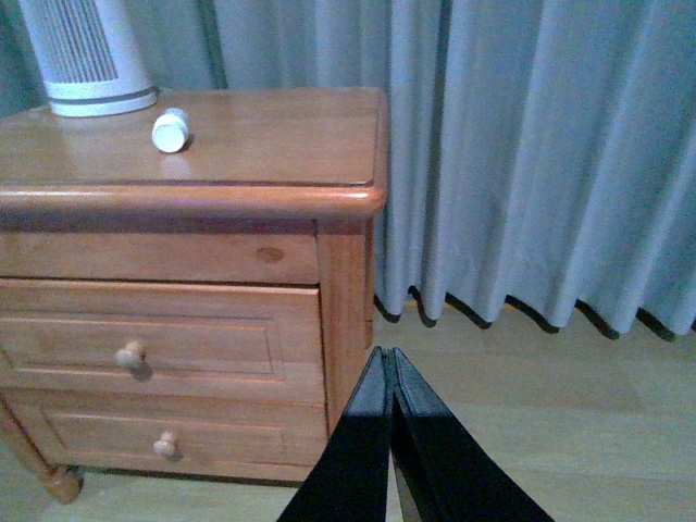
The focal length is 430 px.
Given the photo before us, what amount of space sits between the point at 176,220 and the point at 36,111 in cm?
39.3

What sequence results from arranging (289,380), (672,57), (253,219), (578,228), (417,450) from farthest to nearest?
1. (578,228)
2. (672,57)
3. (289,380)
4. (253,219)
5. (417,450)

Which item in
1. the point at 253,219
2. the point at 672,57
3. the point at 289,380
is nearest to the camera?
the point at 253,219

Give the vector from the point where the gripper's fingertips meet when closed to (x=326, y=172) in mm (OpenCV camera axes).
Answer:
(-25, -96, 239)

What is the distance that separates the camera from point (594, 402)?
765mm

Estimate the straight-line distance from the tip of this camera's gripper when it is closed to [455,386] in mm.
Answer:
761

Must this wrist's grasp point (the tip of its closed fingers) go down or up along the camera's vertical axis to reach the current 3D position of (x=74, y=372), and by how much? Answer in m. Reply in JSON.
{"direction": "down", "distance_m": 0.091}

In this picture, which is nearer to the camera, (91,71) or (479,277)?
(91,71)

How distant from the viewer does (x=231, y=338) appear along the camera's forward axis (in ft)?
1.35

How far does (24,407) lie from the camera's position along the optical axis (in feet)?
1.64

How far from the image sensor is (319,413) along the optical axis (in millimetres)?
466

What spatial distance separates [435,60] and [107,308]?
1.972 feet

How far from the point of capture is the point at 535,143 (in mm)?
728

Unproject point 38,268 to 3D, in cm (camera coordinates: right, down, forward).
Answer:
(-28.3, 0.2, 39.2)

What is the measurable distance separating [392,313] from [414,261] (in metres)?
0.13

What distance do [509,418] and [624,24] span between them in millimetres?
643

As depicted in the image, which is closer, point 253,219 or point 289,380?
point 253,219

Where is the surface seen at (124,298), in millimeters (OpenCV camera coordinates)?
(-207, 30, 398)

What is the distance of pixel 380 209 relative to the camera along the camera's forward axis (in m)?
0.33

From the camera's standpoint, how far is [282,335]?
0.41m

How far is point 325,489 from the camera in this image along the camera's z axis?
61mm

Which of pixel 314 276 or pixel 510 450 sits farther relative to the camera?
pixel 510 450

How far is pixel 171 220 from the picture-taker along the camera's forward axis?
352mm

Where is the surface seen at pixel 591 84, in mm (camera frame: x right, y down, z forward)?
(386, -290, 682)

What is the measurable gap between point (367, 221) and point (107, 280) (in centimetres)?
25.1

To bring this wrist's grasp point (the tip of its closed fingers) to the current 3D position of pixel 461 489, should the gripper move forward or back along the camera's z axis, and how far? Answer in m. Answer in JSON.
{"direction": "back", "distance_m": 0.040}

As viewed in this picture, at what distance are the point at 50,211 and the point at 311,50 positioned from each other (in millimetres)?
501
